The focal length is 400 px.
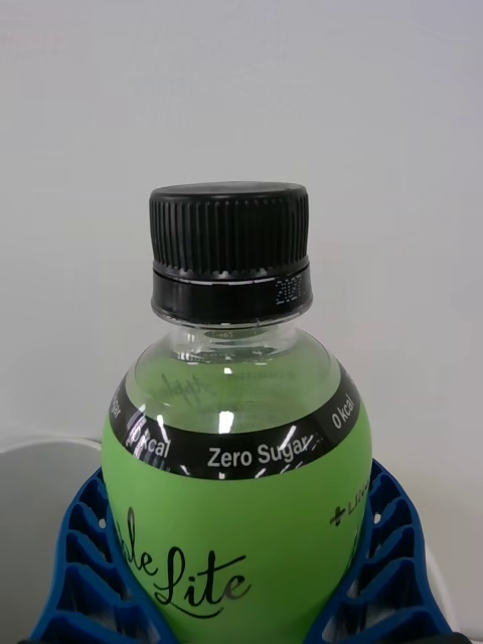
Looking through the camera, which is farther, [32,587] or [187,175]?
[32,587]

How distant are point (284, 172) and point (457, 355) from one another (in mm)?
170

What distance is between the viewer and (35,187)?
0.27m

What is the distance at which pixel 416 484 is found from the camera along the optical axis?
32.3 cm

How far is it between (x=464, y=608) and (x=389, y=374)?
282mm

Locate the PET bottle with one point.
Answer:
(235, 503)

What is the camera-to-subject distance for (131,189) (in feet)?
0.86

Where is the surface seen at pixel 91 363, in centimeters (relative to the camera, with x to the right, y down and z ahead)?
(-12.1, 3.2, 32.8)

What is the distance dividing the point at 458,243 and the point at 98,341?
26.7 cm

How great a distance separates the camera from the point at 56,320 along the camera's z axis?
1.031 feet

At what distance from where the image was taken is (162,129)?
24.5 centimetres

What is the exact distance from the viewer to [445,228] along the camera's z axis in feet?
0.79

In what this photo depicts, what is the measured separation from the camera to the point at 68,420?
362 millimetres

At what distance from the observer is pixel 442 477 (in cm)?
31.4

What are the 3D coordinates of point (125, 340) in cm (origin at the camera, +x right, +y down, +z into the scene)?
(-8.8, 1.2, 31.2)

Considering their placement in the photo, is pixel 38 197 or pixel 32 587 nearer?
pixel 38 197

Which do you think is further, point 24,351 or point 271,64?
point 24,351

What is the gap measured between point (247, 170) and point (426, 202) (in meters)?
0.11
